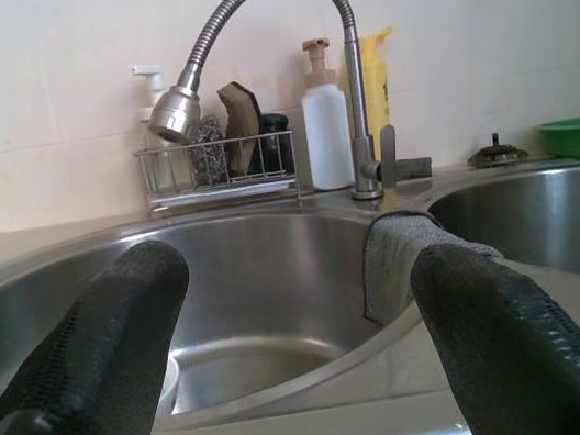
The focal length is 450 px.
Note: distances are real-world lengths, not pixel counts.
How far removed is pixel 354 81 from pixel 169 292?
1.483ft

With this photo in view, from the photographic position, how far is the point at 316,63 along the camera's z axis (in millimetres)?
558

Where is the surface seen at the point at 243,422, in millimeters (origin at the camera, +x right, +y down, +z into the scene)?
(-18, 79, 170)

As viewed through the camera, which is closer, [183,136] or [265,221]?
[183,136]

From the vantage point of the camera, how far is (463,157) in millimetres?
648

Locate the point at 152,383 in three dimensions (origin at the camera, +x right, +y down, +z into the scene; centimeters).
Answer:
(-2.4, 2.9, 7.7)

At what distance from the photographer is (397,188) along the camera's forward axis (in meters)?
0.556

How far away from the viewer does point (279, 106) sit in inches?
23.68

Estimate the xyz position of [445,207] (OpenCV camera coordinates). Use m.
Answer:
(0.172, -0.012, 0.500)

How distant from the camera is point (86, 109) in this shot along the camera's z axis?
22.68 inches

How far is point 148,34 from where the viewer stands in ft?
1.847

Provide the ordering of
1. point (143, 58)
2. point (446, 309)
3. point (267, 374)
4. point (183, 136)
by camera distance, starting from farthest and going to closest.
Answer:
point (143, 58) > point (267, 374) > point (183, 136) > point (446, 309)

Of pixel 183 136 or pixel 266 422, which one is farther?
pixel 183 136

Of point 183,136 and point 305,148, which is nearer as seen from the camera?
point 183,136

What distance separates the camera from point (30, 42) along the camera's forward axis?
552 mm

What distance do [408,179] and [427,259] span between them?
51.4cm

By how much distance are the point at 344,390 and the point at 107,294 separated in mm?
137

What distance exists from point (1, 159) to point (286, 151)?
38.5 centimetres

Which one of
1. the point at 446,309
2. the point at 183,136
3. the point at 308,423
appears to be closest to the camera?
the point at 446,309

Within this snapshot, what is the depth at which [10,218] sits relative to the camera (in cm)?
59.6

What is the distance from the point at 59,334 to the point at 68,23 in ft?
2.010

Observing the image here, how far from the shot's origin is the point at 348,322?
0.470 m

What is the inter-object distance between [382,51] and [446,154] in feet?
0.567
